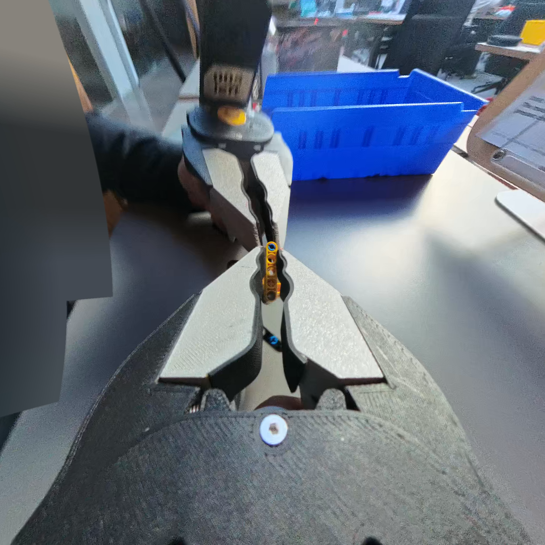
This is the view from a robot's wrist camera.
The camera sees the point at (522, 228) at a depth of 0.288 metres.
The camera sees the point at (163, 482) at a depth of 0.042 metres.
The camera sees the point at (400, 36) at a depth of 1.303 metres.
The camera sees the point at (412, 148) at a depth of 0.340 metres.
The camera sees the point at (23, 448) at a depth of 0.156 metres.
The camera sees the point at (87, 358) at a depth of 0.195 metres.
